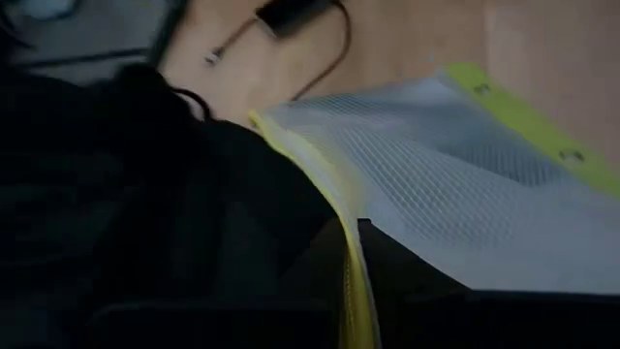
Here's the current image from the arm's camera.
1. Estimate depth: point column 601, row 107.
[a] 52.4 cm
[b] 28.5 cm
[b]
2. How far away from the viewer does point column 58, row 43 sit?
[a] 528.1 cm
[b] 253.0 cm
[b]
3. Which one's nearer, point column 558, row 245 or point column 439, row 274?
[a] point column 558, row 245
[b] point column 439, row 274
[b]
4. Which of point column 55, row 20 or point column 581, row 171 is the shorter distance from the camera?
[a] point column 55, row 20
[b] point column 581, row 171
[b]
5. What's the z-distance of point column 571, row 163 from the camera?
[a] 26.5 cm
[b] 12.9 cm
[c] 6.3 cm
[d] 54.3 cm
[a]
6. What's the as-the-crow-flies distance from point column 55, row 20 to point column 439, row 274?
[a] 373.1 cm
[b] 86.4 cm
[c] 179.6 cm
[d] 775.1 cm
[a]
